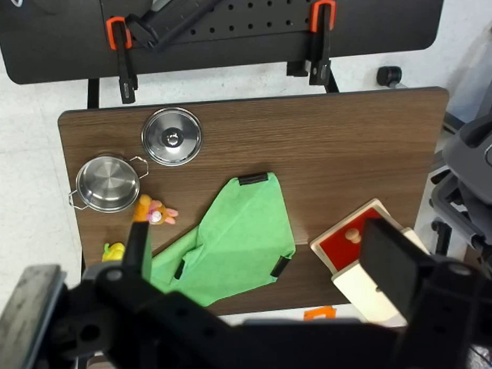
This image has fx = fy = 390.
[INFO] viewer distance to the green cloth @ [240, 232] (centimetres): 75.2
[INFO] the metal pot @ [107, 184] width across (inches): 4.2
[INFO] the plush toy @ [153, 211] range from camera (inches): 27.3
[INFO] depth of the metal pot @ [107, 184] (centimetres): 67.8
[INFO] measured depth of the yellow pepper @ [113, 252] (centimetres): 72.6
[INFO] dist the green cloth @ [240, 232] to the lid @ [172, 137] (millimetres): 233
